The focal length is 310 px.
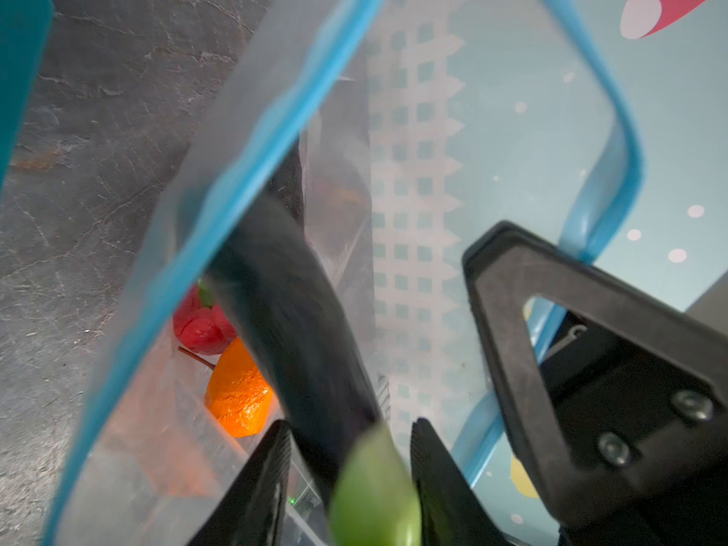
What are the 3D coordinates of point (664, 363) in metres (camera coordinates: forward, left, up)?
(0.091, -0.084, -0.024)

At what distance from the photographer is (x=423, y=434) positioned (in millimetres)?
83

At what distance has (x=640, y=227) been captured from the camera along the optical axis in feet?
1.46

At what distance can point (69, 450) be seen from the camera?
200 mm

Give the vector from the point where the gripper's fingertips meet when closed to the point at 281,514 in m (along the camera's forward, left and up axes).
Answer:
(0.001, 0.020, -0.022)

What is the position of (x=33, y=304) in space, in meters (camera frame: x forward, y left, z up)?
(0.181, 0.206, -0.018)

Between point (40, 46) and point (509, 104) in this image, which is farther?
point (509, 104)

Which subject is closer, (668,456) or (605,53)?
(668,456)

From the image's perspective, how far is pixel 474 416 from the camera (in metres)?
0.11

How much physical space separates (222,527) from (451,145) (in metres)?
0.56

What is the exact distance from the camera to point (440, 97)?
516mm

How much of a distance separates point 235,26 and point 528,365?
36.5 cm

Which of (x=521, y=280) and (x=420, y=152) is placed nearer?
(x=521, y=280)

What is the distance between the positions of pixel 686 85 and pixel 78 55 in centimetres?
63.2

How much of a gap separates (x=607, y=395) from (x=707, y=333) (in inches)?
1.11

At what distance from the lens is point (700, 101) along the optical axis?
0.39 m

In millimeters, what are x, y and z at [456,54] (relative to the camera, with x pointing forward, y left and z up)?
(494, -149, 332)

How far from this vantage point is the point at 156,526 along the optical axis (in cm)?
26.2

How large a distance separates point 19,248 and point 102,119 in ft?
0.31

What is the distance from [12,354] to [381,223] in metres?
0.52

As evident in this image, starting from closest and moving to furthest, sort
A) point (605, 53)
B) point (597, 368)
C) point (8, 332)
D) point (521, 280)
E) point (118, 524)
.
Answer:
point (521, 280), point (597, 368), point (8, 332), point (118, 524), point (605, 53)

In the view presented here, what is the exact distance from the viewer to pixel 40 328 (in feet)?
0.60

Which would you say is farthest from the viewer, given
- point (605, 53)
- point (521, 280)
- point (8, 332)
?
point (605, 53)

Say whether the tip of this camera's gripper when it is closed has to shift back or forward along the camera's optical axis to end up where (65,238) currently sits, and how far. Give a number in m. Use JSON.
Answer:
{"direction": "forward", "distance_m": 0.095}

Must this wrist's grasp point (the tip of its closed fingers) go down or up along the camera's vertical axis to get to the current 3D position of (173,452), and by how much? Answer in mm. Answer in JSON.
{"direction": "down", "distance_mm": 102}

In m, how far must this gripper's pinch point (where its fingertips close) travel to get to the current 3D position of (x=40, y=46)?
0.17

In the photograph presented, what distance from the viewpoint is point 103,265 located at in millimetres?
211
